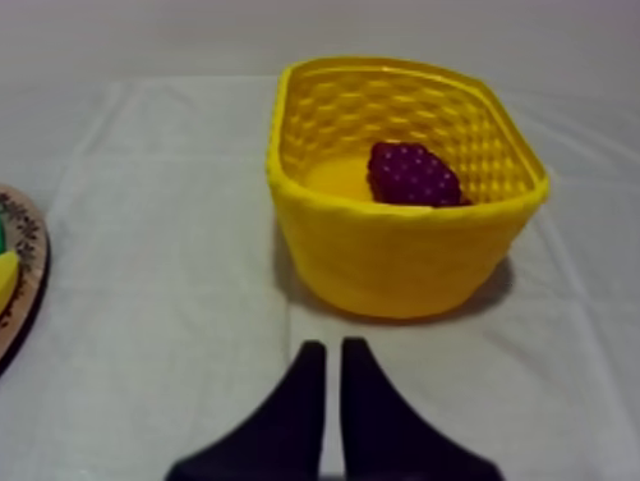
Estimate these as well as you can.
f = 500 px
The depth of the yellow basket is 280 mm.
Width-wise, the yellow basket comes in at 158 mm.
